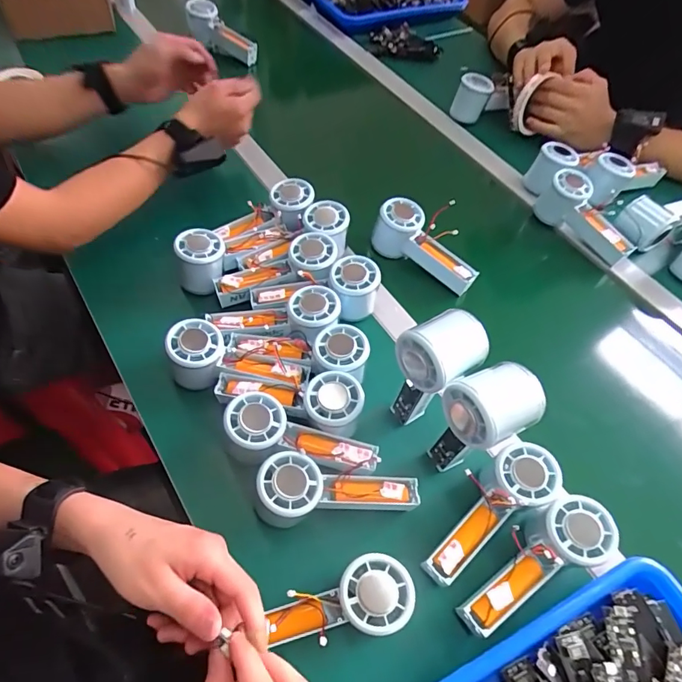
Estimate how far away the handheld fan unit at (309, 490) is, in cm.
43.0
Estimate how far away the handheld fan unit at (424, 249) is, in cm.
59.6
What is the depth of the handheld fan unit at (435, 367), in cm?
43.5
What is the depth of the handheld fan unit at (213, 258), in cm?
56.2
